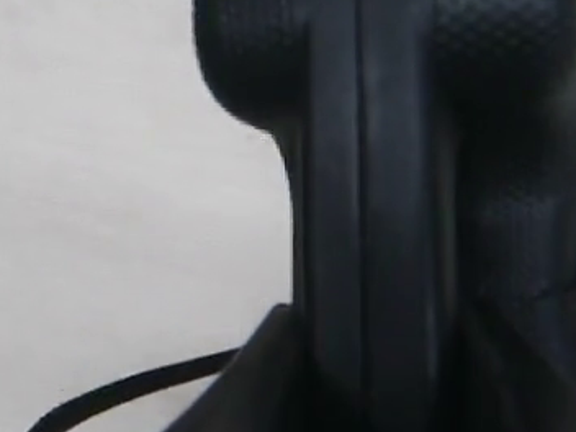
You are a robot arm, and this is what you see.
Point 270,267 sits 33.1cm from the camera.
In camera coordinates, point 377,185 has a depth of 10.1cm.
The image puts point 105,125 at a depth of 35.2cm.
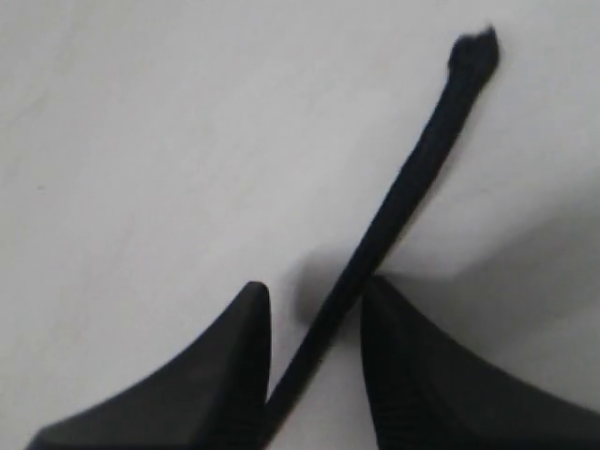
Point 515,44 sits 10.5cm from the camera.
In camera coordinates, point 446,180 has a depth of 11.3cm.
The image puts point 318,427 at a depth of 13.3cm.
